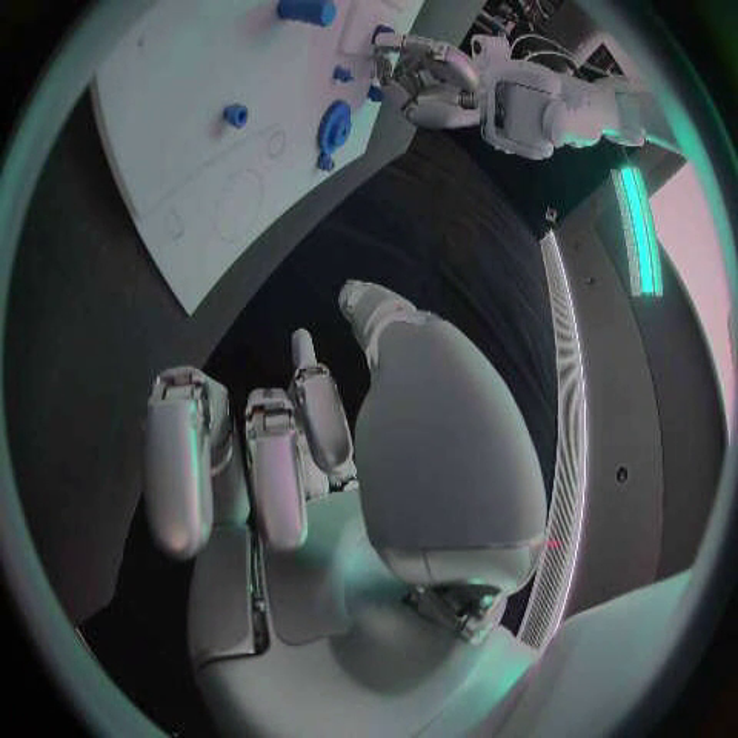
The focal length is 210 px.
How far does the surface at [251, 266] lie from the point of view of this shot?
(a) 37.9 centimeters
(b) 11.6 centimeters
(c) 25.5 centimeters
(d) 17.2 centimeters
=> c
More than 50 centimeters between the camera and the surface at [531, 352]?
(a) No
(b) Yes
=> b
Distance of the surface at [492, 303] from the lens?
(a) 51.4 centimeters
(b) 226.3 centimeters
(c) 107.8 centimeters
=> c
Length of the straight line joining the surface at [438, 197] and the surface at [308, 199]?
(a) 32.0 centimeters
(b) 119.2 centimeters
(c) 16.6 centimeters
(d) 61.8 centimeters
=> b
The surface at [251, 266] from the surface at [492, 303], distance?
(a) 70.2 centimeters
(b) 125.9 centimeters
=> b
How far does the camera sit from the surface at [308, 199]?
(a) 29.2 centimeters
(b) 56.9 centimeters
(c) 7.7 centimeters
(d) 15.0 centimeters
=> a
